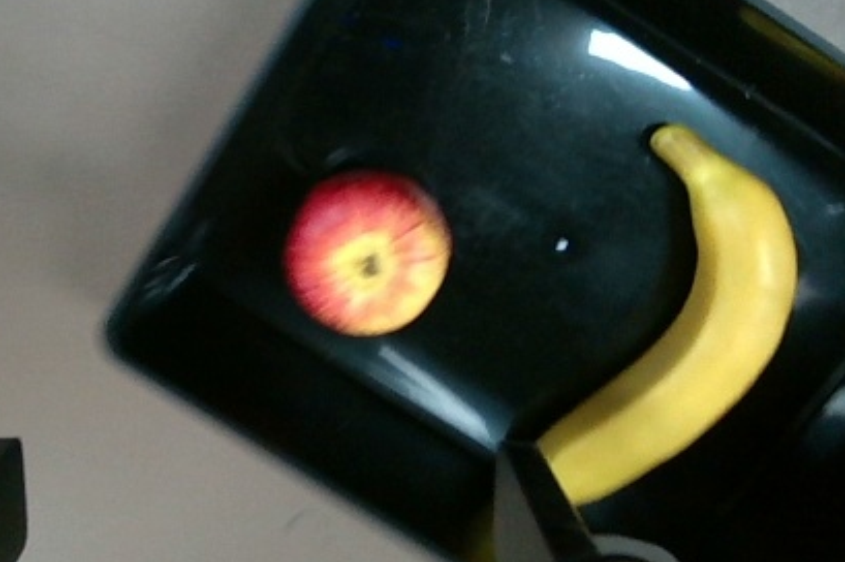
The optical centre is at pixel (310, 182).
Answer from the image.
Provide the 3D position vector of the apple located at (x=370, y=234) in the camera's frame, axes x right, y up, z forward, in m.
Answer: (0.025, -0.021, 0.331)
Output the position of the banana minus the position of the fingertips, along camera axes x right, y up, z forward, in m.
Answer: (0.191, -0.006, 0.184)
